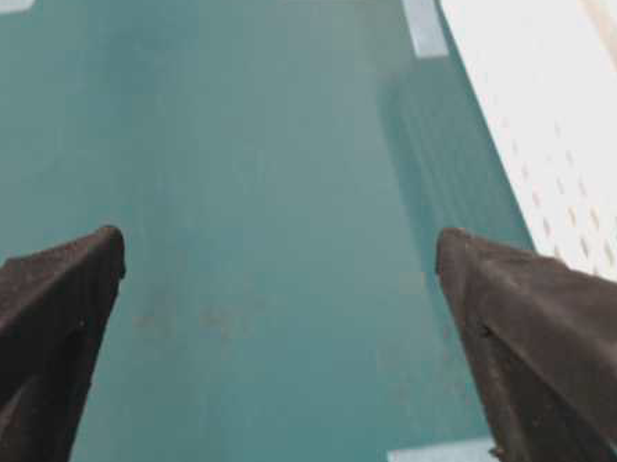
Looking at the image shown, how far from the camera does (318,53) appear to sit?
1.613ft

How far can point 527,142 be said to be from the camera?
16.38 inches

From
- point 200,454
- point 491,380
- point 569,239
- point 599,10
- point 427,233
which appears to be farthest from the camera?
point 599,10

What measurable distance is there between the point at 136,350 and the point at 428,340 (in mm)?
124

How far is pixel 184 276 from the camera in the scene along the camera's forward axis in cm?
40.2

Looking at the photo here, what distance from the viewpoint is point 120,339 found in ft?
1.252

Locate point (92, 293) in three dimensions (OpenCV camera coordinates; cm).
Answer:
(-3.4, 1.0, 14.2)

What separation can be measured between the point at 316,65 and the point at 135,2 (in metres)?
0.113

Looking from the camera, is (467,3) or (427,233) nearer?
(427,233)

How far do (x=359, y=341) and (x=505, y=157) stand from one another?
12.8cm

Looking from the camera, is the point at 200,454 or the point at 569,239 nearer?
the point at 200,454

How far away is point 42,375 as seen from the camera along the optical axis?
0.419ft

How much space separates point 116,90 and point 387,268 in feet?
0.567

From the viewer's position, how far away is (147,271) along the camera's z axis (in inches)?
15.88

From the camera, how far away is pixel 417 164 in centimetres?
44.9

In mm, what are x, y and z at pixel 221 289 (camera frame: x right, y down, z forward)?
(-39, 26, 400)

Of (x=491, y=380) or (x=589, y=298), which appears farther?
(x=491, y=380)

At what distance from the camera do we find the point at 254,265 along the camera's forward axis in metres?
0.408

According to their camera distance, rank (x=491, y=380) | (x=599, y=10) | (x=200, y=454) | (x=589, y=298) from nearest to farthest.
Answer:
(x=589, y=298) < (x=491, y=380) < (x=200, y=454) < (x=599, y=10)

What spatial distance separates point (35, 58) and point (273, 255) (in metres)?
0.180

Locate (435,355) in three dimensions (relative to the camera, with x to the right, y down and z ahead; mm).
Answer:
(54, 53, 387)

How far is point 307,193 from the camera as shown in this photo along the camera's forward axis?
43.4 centimetres

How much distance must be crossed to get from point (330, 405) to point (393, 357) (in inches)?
1.41
